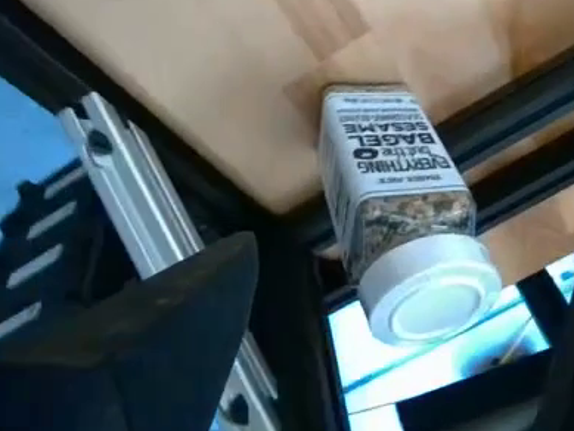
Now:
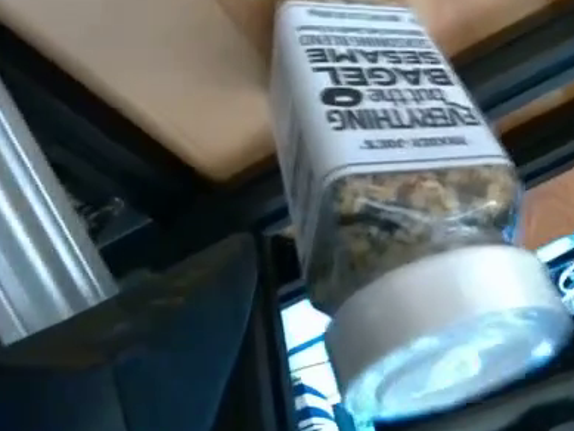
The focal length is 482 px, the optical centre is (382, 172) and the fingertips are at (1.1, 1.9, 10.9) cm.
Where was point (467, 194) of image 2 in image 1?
[439, 208]
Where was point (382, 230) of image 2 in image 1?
[390, 228]
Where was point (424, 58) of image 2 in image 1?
[418, 126]
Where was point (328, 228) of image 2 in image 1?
[359, 229]
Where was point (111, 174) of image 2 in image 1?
[209, 209]
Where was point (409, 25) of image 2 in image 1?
[409, 105]
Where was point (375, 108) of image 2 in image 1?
[386, 159]
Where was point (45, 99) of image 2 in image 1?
[170, 158]
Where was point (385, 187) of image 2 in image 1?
[391, 204]
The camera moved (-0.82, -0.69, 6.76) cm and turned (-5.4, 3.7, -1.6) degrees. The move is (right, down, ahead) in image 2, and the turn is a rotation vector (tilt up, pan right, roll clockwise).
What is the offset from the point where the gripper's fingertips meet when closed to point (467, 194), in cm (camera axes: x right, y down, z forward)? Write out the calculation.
In image 1: (439, 208)
Lens distortion: small
With the camera's turn undone = (439, 208) rotated by (5.4, -3.7, 1.6) degrees = (407, 164)
Shift in x = 407 - 467 = -60 px
Pixels from centre = 407 - 382 = 25 px
Depth = (focal length × move right - pixels from centre × move ahead) / shift = (482 × (-0.82) - 25 × 6.76) / (-60) = (-395.24 - 169) / (-60) = -564.24 / (-60) = 9.4 cm
Right of the camera = (x - centre x) × depth / focal length = (467 - 382) × 9.4 / 482 = 1.7 cm
Down from the camera = (y - centre y) × depth / focal length = (194 - 172) × 9.4 / 482 = 0.4 cm
Offset = (right, down, depth) - fingertips = (1.7, 0.4, 9.4) - (1.1, 1.9, 10.9) = (0.6, -1.5, -1.5) cm
Between the fingers? no
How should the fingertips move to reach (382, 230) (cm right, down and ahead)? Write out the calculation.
In image 1: (390, 228)
Lens distortion: small
With the camera's turn undone = (390, 228) rotated by (5.4, -3.7, 1.6) degrees = (358, 182)
Shift in y = 182 - 230 = -48 px
Pixels from centre = 182 - 172 = 10 px
Depth = (focal length × move down - pixels from centre × move ahead) / shift = (482 × (-0.69) - 10 × 6.76) / (-48) = (-332.58 - 67.6) / (-48) = -400.18 / (-48) = 8.3 cm
Right of the camera = (x - centre x) × depth / focal length = (382 - 382) × 8.3 / 482 = 0.0 cm
Down from the camera = (y - centre y) × depth / focal length = (230 - 172) × 8.3 / 482 = 1.0 cm
Offset = (right, down, depth) - fingertips = (0.0, 1.0, 8.3) - (1.1, 1.9, 10.9) = (-1.1, -0.9, -2.6) cm
Between the fingers? maybe
